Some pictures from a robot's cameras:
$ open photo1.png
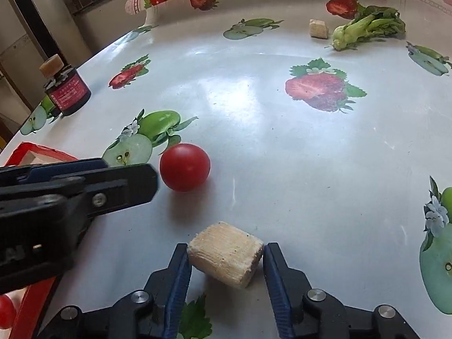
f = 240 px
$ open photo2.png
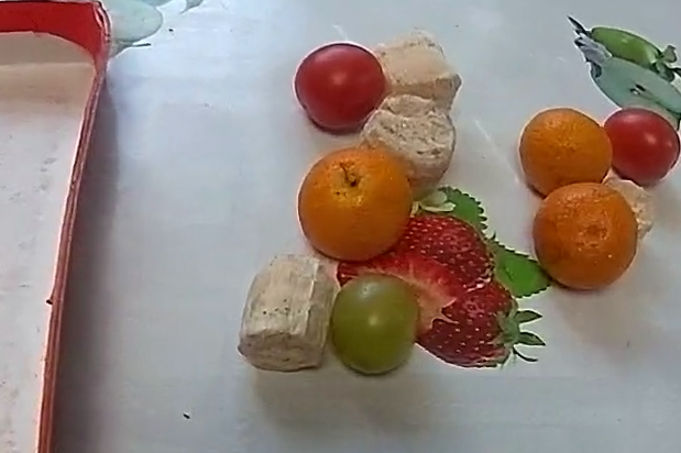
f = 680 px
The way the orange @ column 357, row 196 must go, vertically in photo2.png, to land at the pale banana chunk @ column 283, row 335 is down.
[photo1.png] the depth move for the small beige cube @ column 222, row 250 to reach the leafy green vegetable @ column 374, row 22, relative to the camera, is farther
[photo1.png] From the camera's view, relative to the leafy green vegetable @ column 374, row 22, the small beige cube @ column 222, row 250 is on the left.
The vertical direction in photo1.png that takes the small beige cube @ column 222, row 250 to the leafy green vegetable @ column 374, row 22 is up.
